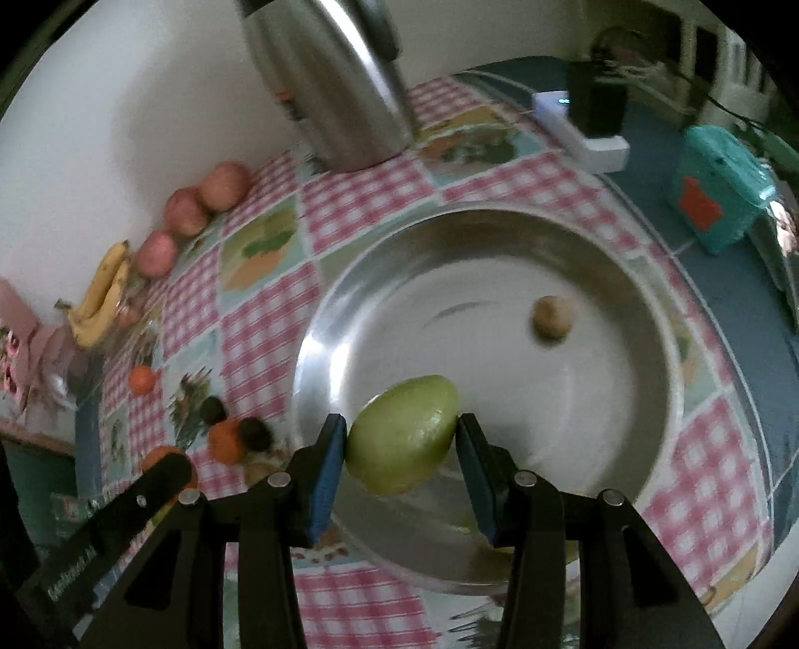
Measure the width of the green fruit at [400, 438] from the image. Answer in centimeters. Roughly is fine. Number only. 4
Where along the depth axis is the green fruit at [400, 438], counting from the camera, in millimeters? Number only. 103
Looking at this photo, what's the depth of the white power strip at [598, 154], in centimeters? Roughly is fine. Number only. 18
